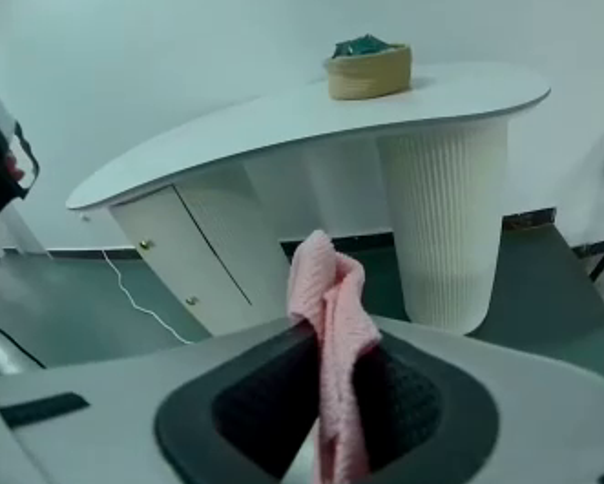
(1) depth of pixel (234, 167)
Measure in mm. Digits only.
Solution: 744
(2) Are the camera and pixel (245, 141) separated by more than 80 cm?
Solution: no
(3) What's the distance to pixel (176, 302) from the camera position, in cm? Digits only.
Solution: 138.8
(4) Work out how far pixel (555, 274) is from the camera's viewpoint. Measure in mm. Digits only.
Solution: 800
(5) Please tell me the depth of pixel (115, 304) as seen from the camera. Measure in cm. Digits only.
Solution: 151.9
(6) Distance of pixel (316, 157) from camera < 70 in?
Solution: yes
